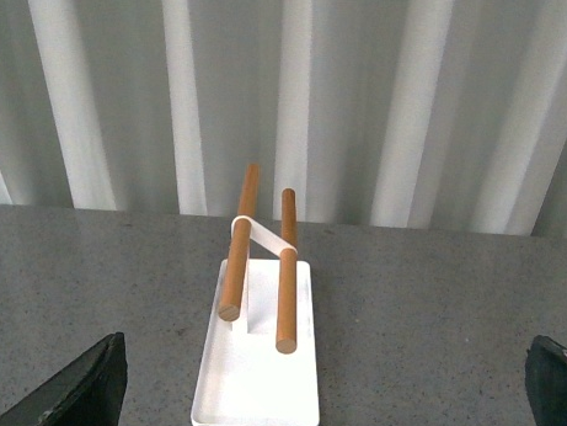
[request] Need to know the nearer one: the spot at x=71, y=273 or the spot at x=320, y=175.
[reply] The spot at x=71, y=273.
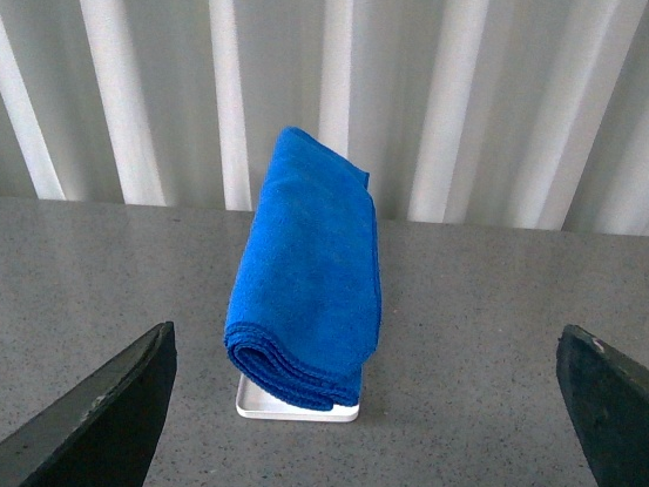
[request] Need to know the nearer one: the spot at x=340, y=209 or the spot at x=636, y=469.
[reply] The spot at x=636, y=469.
